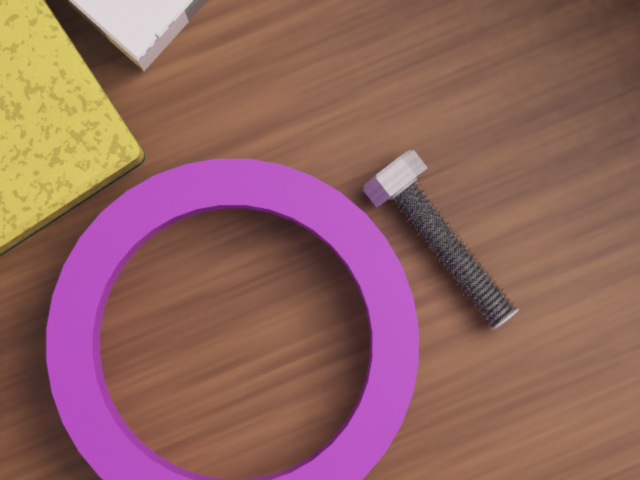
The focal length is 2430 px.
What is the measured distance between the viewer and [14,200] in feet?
2.141

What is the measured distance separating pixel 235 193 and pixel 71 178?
4.4cm

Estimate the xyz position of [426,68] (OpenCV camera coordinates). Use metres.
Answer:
(0.030, -0.048, 0.683)

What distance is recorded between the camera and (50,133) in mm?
653

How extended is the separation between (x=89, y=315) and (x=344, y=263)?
7.4cm

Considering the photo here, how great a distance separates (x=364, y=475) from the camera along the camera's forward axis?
655 millimetres

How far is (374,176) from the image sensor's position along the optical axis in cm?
66.8

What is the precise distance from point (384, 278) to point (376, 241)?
1.0cm

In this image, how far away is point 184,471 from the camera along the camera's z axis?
2.202 ft

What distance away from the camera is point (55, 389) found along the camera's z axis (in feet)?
2.150

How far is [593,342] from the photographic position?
2.234 ft

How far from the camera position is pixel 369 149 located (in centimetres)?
68.2

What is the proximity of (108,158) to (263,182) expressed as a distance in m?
0.042

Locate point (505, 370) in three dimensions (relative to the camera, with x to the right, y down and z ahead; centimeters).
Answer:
(5.2, 3.7, 68.1)
